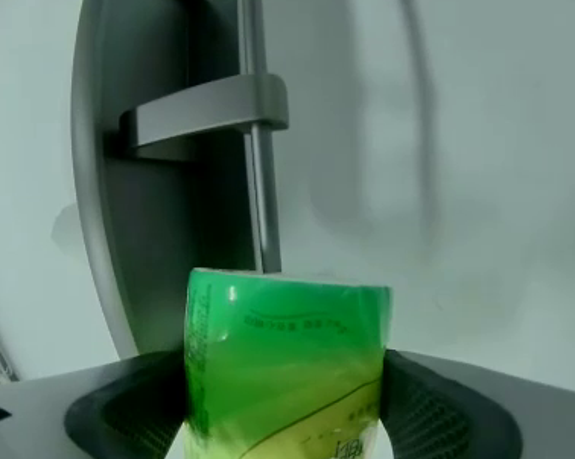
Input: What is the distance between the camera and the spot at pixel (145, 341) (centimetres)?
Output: 9.0 centimetres
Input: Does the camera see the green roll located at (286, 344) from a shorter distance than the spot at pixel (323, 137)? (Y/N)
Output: Y
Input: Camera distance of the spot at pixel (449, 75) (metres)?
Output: 0.097 metres
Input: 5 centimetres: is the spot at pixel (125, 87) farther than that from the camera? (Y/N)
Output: Y
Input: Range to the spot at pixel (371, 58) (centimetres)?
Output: 10.6 centimetres
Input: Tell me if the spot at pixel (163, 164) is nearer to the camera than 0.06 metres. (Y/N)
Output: N
